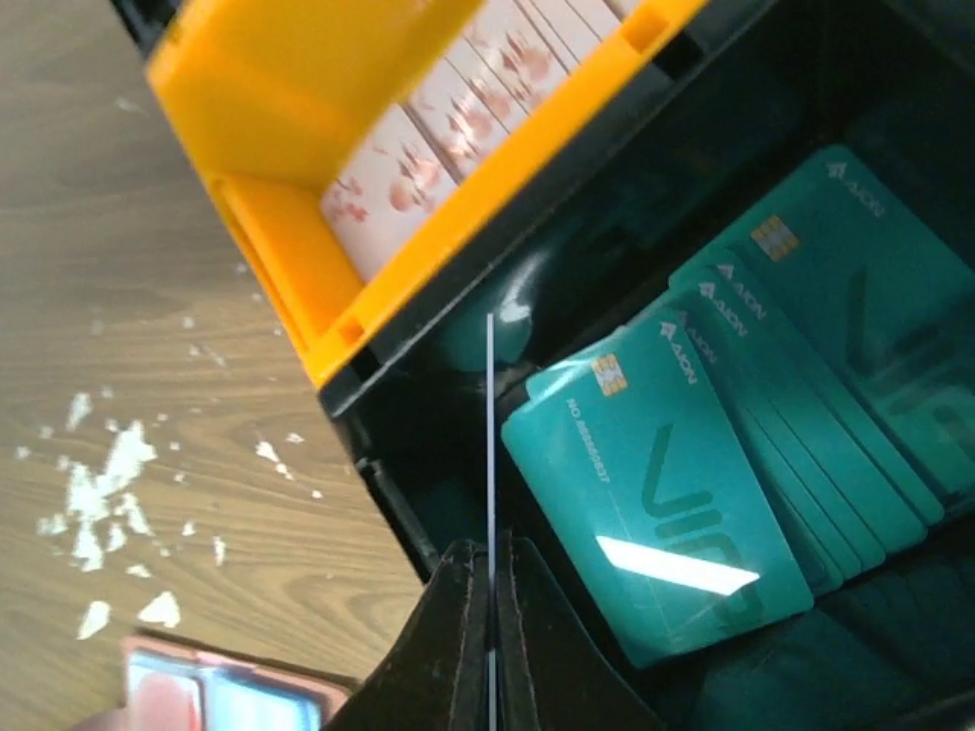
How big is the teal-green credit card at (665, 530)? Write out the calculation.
Physical size ≈ 8.3 cm
Edge pixels: (585, 369), (720, 639)
Size in the image = sqrt((720 - 585)^2 + (639 - 369)^2) = 302 px
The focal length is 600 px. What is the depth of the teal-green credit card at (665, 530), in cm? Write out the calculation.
Distance = focal length * physical size / size in the image = 600 * 8.3 / 302 = 16.5 cm
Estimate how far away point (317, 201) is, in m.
0.241
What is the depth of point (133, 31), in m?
0.254
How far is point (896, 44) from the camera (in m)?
0.099
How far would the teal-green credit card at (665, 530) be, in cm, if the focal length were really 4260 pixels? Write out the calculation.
Distance = focal length * physical size / size in the image = 4260 * 8.3 / 302 = 117.1 cm
